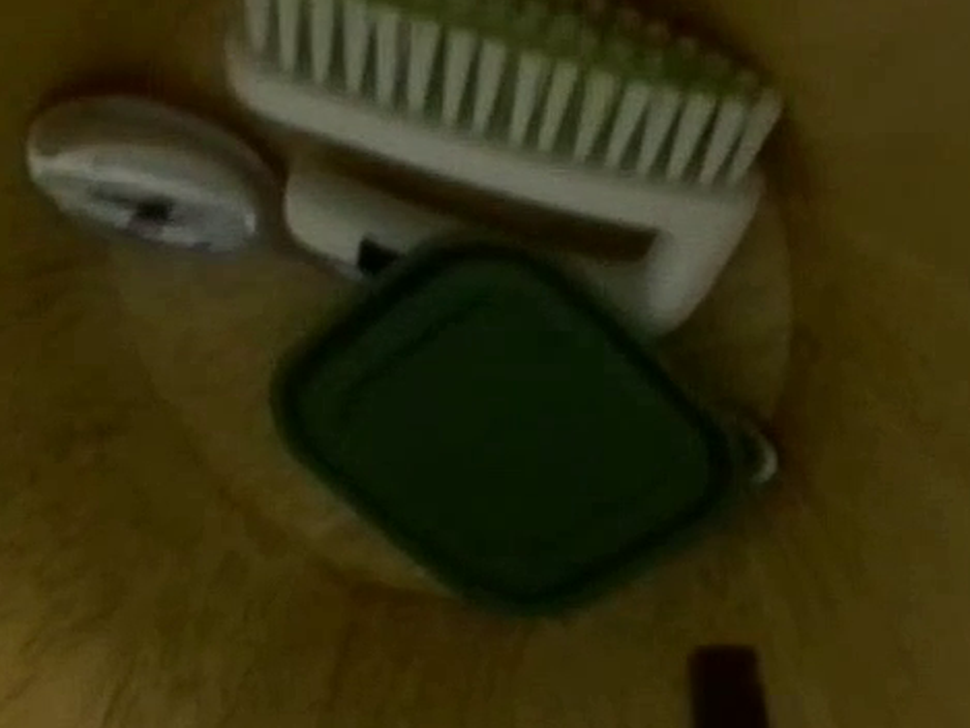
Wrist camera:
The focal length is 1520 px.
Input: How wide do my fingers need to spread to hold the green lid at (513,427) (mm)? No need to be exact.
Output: 89 millimeters.
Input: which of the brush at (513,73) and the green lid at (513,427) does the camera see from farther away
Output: The green lid.
